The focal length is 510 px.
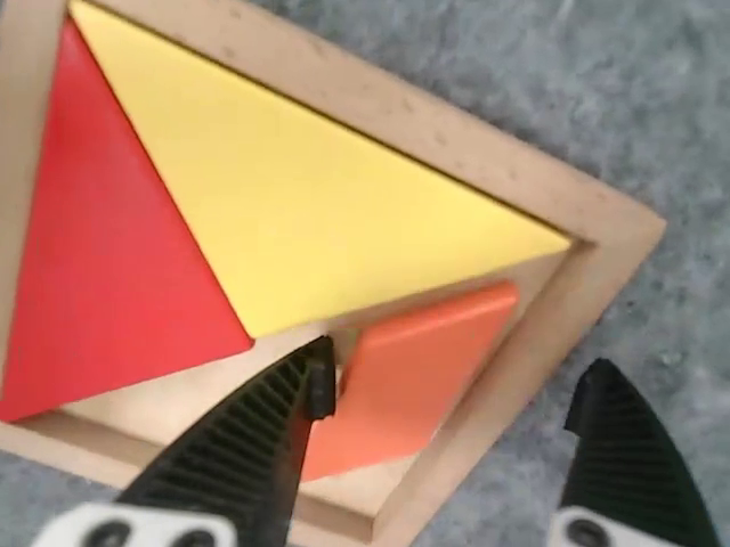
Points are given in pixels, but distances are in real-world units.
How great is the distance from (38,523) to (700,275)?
0.195 meters

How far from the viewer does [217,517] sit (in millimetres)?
75

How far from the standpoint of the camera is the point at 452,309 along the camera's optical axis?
0.112 meters

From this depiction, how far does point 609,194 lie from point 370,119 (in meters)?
0.046

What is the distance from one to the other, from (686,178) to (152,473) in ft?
0.369

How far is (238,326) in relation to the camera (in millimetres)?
116

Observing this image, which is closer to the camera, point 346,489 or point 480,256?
point 480,256

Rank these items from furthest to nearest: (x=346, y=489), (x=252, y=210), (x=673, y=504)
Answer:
(x=346, y=489)
(x=252, y=210)
(x=673, y=504)

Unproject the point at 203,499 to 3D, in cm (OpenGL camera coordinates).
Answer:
(-2.6, -3.4, -7.9)

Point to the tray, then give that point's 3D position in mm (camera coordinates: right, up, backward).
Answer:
[376, 108], at (0, 29, -91)

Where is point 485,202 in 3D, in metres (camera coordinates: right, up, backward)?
(0.021, 0.014, -0.100)

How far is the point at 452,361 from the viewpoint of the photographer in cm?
11.8

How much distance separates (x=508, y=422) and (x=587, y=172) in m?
0.060

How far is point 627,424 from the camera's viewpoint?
0.097 metres

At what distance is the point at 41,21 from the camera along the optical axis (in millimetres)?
89

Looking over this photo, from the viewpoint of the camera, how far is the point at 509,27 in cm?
9.3

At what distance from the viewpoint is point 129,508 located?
74 millimetres
